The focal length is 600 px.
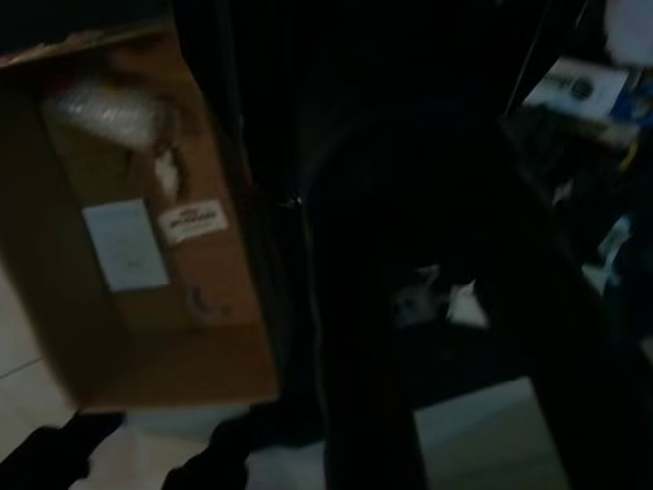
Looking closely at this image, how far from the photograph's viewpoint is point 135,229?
0.592 meters

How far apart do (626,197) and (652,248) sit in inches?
2.39

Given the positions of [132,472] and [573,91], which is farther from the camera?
[132,472]

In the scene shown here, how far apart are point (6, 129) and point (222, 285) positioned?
24.7 cm

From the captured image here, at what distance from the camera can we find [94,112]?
54.2 cm

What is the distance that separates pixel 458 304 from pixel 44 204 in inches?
16.21

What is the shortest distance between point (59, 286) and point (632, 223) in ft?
1.769

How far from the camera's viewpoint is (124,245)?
0.600m

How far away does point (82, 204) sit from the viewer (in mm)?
589

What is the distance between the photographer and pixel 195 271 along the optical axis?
0.614 metres

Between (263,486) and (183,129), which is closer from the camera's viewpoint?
(183,129)

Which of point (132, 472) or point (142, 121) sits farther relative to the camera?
point (132, 472)

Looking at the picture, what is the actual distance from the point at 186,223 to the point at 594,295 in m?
0.554

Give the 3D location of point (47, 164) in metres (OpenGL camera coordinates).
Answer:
(-0.261, 0.076, -0.554)

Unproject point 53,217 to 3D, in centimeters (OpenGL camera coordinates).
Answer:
(-25.7, 2.6, -55.6)

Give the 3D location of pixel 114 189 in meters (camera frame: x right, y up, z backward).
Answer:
(-0.207, 0.053, -0.581)

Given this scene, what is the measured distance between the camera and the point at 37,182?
53.8cm

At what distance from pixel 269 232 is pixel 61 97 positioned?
0.227m

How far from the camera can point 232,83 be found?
7.1 centimetres

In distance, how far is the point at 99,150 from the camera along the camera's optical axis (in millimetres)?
564

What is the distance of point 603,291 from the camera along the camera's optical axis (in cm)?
59.3
